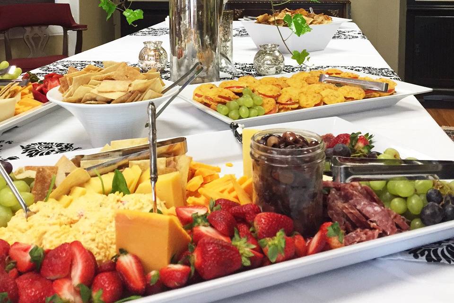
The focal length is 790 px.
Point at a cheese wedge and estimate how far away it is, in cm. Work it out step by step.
Location: (150, 237)
Opposite edges: (115, 224), (185, 249)
Apparent size = √((185 - 115)² + (249 - 224)²) = 74 px
True size ≈ 8.2 cm
Depth = focal length · true size / apparent size = 790 · 8.2 / 74 = 87.5 cm
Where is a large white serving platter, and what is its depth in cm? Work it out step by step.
Location: (316, 110)
Opposite edges: (182, 98), (432, 89)
Apparent size = √((432 - 182)² + (98 - 89)²) = 250 px
True size ≈ 46.5 cm
Depth = focal length · true size / apparent size = 790 · 46.5 / 250 = 146.9 cm
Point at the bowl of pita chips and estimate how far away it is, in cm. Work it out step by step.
Location: (110, 99)
Opposite edges: (48, 99), (175, 93)
Apparent size = √((175 - 48)² + (99 - 93)²) = 127 px
True size ≈ 20.7 cm
Depth = focal length · true size / apparent size = 790 · 20.7 / 127 = 128.8 cm
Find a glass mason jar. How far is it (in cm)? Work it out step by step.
Location: (290, 180)
Opposite edges: (270, 129), (312, 236)
Apparent size = √((312 - 270)² + (236 - 129)²) = 115 px
True size ≈ 13.9 cm
Depth = focal length · true size / apparent size = 790 · 13.9 / 115 = 95.5 cm
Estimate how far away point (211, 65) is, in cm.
168.9
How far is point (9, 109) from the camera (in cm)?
136.1
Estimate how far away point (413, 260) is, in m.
0.942
